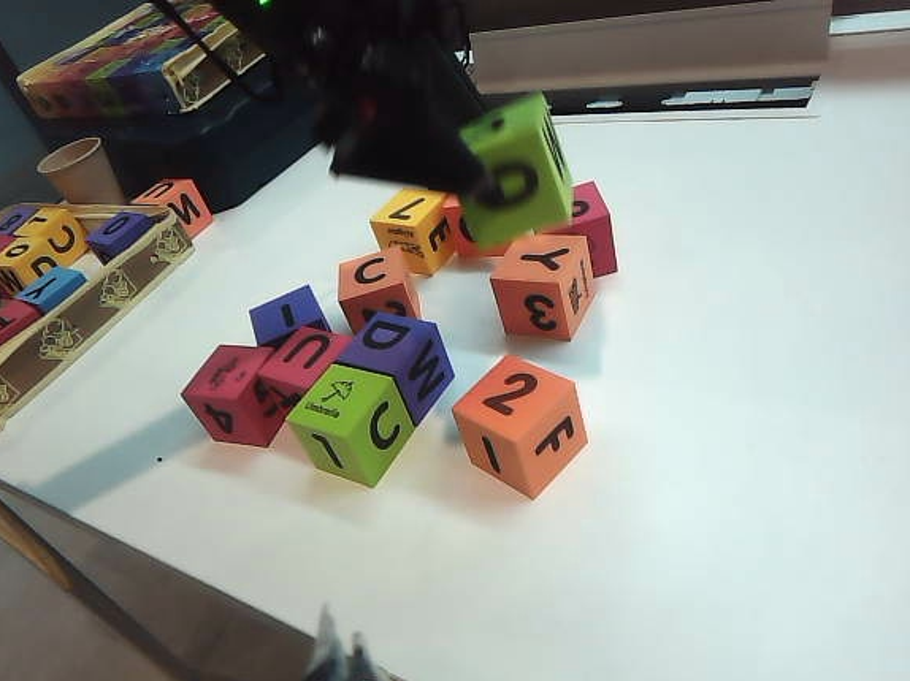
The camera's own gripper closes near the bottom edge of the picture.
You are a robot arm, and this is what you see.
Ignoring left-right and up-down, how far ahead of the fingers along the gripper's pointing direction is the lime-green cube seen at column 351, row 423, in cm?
approximately 28.4 cm
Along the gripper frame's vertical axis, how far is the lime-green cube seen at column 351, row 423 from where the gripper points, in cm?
down by 16.2 cm
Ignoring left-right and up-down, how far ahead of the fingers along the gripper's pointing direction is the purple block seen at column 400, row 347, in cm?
approximately 33.9 cm
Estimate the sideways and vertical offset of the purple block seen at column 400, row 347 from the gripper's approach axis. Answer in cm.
left by 0.5 cm and down by 14.1 cm
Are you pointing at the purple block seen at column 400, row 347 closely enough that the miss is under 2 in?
no
